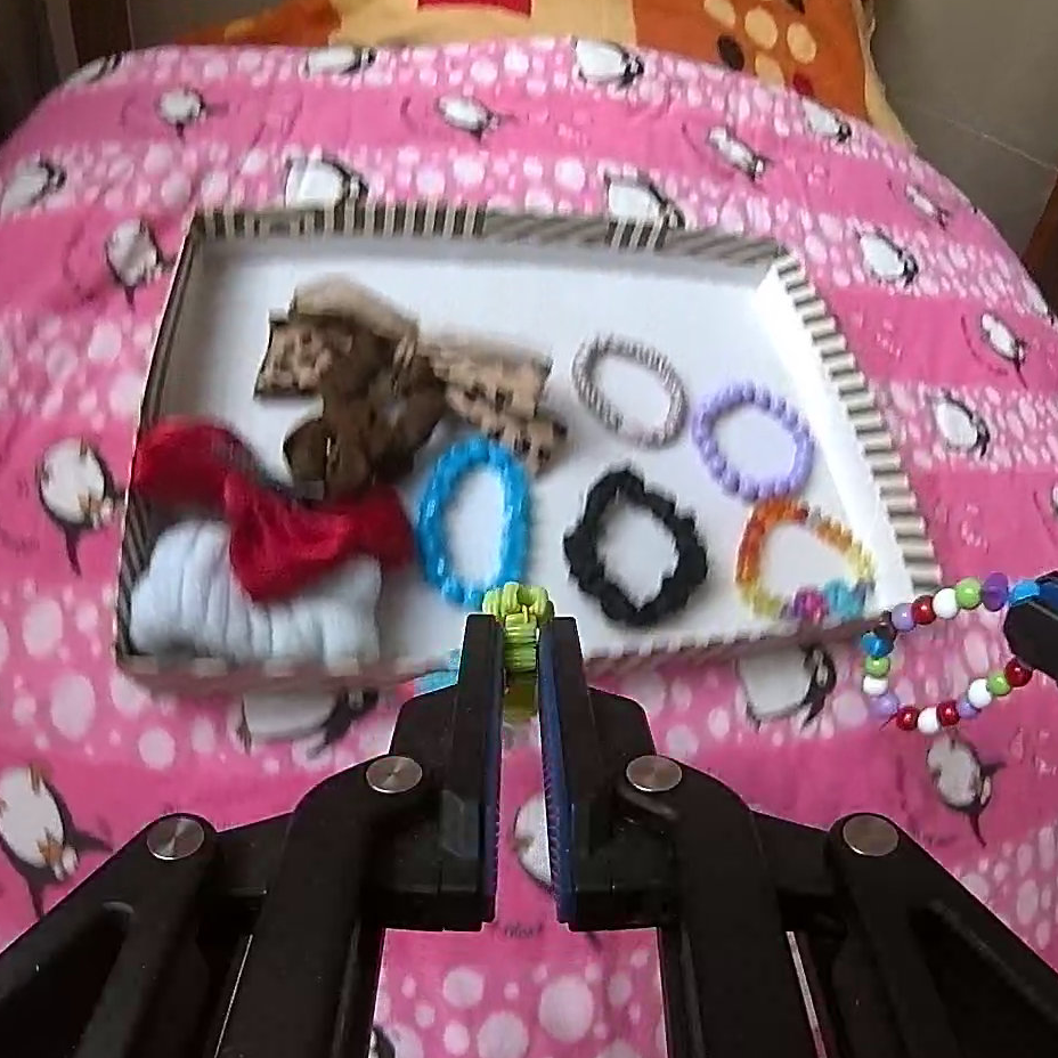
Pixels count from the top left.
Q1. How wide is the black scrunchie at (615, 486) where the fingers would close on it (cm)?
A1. about 5.6 cm

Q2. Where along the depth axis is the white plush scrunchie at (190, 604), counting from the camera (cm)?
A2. about 19.9 cm

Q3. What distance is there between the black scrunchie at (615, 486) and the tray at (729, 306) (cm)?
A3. about 16.1 cm

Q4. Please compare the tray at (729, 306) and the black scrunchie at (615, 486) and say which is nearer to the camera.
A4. the black scrunchie

